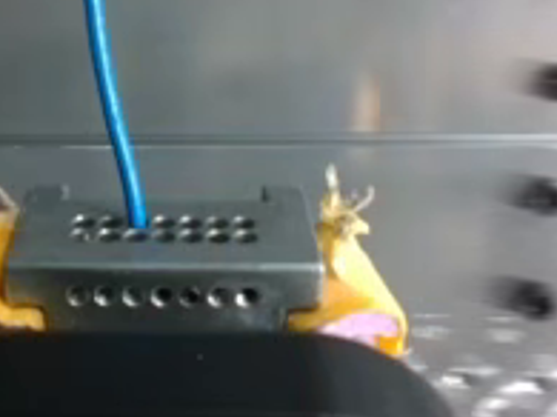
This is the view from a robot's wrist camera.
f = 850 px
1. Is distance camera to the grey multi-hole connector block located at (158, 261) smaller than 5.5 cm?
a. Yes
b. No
b.
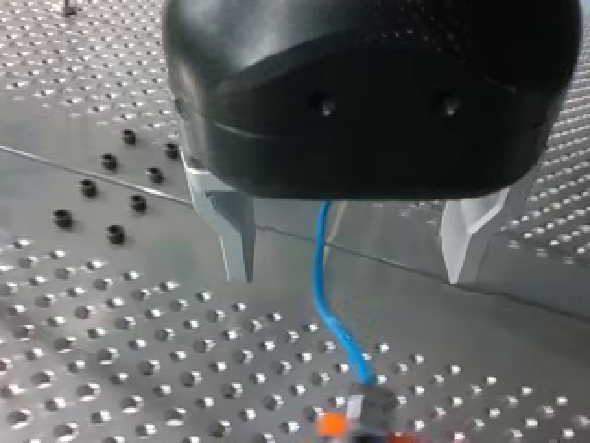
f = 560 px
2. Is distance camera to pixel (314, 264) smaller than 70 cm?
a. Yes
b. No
a.
